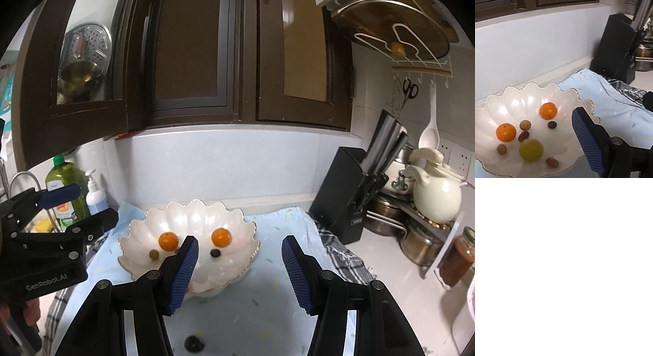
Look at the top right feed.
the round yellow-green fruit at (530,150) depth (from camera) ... 28.4 centimetres
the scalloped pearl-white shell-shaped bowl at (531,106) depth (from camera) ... 42.7 centimetres
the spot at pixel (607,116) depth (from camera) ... 42.1 centimetres
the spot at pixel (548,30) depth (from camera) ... 44.9 centimetres
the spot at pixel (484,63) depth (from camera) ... 35.3 centimetres
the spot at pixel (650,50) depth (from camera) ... 57.6 centimetres
